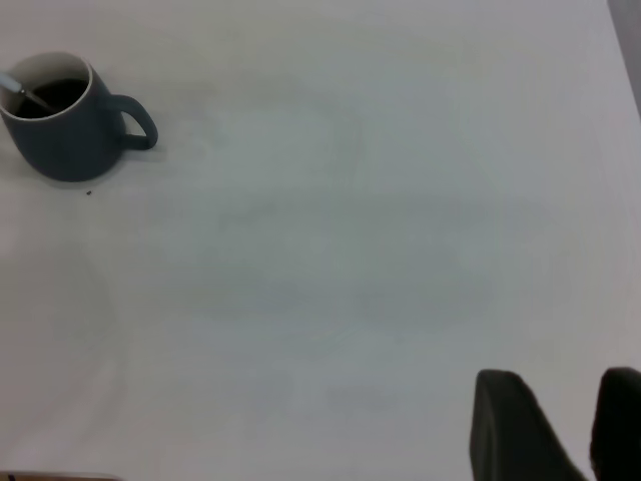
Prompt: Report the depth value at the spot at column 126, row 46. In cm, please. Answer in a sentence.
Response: The spot at column 126, row 46 sits 62.3 cm from the camera.

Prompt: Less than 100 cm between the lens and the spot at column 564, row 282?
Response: Yep

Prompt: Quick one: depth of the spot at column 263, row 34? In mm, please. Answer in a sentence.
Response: In camera coordinates, the spot at column 263, row 34 has a depth of 634 mm.

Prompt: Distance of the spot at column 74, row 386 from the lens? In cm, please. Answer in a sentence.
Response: In camera coordinates, the spot at column 74, row 386 has a depth of 45.8 cm.

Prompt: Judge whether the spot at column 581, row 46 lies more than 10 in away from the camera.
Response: Yep

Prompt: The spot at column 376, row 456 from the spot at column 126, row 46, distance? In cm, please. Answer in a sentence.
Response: A string stretched from the spot at column 376, row 456 to the spot at column 126, row 46 would measure 46.2 cm.

